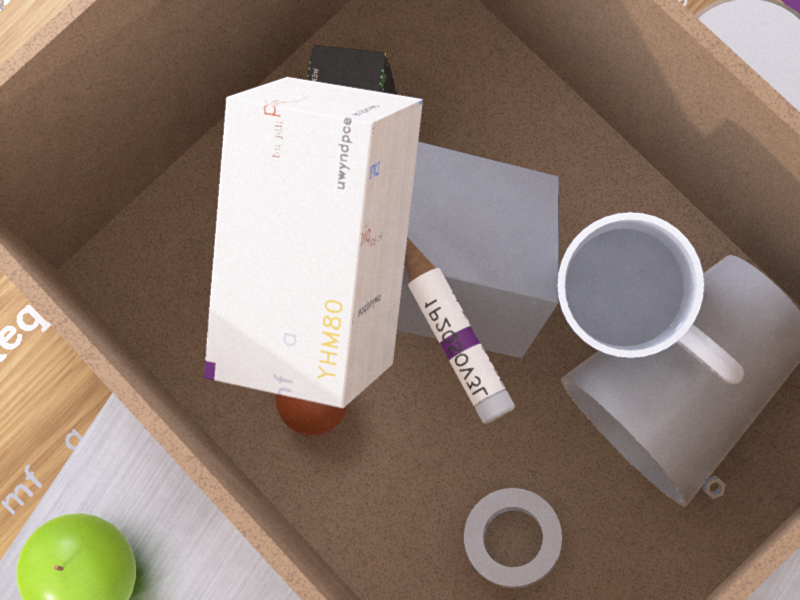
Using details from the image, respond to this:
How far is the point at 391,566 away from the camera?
94.7 cm

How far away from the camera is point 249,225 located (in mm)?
765

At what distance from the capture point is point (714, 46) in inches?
30.24

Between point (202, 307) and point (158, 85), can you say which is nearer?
point (158, 85)

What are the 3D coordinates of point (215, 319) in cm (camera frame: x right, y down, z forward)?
(-8.3, 0.9, 78.1)

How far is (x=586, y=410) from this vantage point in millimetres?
942

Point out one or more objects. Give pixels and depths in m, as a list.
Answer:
- box (310, 238): 0.758 m

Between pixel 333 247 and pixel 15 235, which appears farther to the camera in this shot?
pixel 15 235

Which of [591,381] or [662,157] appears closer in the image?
[591,381]

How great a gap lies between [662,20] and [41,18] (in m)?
0.421

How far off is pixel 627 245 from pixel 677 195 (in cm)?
11.3

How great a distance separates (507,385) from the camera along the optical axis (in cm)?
96.3

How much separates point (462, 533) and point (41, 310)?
28.9 cm

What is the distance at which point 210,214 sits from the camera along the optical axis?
3.284 ft

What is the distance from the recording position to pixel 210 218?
3.282 ft

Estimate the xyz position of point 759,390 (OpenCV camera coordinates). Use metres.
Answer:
(0.182, 0.046, 0.883)

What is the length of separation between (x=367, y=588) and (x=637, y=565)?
0.146m

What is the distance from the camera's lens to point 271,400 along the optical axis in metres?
0.974
